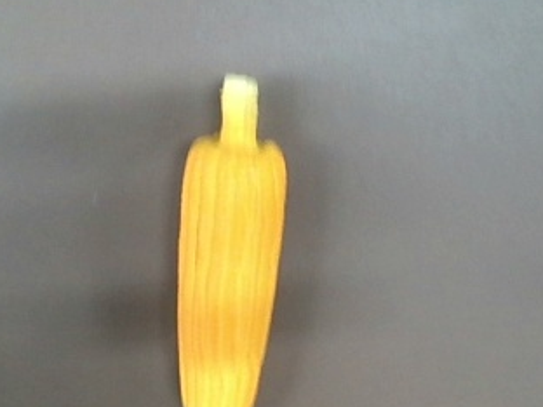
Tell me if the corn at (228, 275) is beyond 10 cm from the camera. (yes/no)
yes
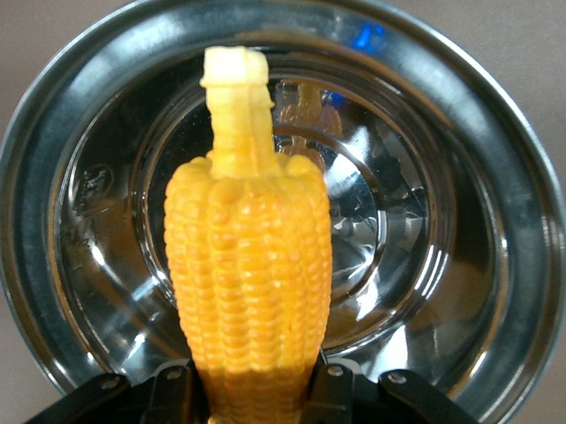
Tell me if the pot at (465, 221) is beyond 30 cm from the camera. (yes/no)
no
